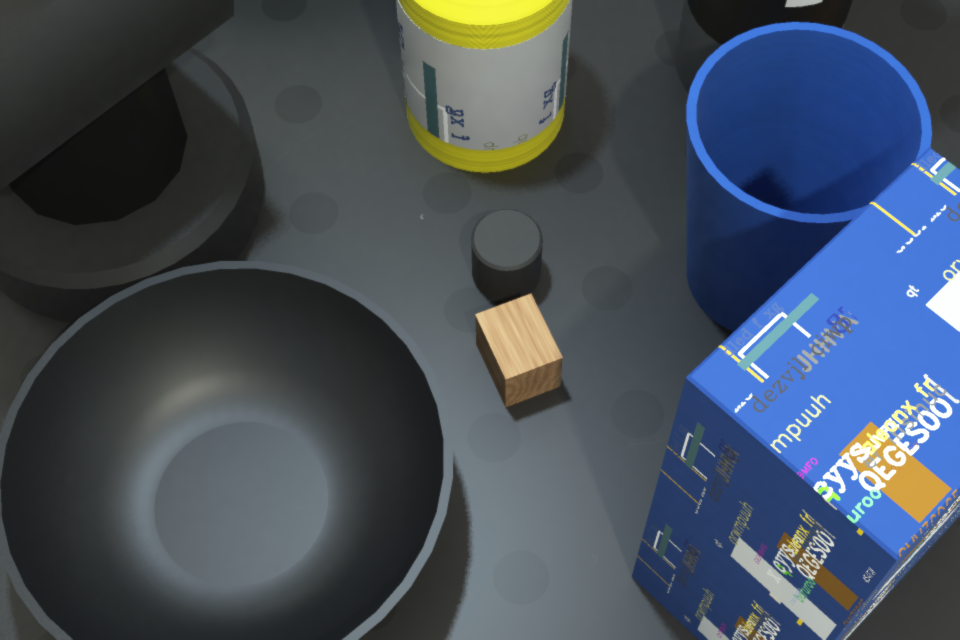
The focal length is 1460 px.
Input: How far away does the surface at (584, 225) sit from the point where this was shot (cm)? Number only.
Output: 54
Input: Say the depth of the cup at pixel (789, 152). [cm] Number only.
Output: 51
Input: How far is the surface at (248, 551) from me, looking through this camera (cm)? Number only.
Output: 48
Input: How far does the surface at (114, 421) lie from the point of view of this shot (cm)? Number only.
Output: 49
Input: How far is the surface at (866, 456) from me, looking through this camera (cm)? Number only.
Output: 33
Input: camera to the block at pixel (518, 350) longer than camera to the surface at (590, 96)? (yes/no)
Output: no
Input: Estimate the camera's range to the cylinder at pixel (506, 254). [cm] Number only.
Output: 51
